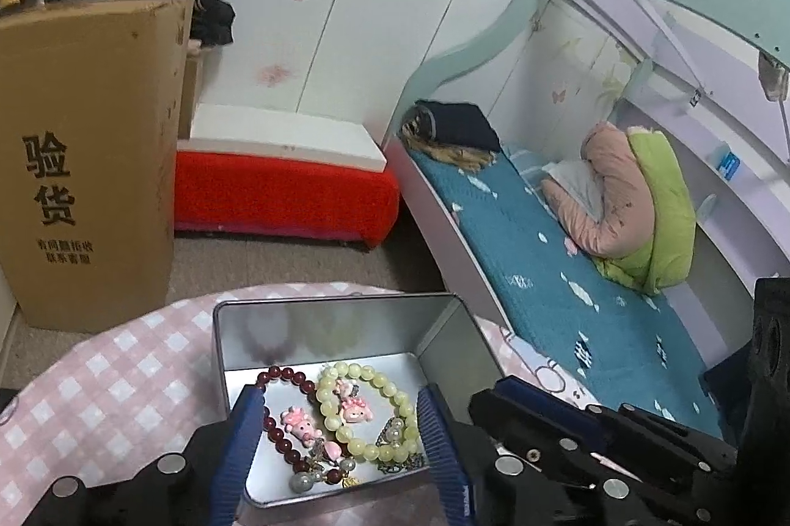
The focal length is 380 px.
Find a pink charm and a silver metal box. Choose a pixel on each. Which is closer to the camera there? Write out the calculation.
Pink charm: at (296, 419), depth ≈ 20.8 cm
Silver metal box: at (421, 340), depth ≈ 25.6 cm
Compare the depths: 20.8 < 25.6
Answer: pink charm
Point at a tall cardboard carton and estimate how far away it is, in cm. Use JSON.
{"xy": [68, 91], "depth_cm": 44.1}
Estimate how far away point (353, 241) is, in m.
1.511
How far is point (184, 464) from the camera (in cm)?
7.3
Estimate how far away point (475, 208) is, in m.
1.107
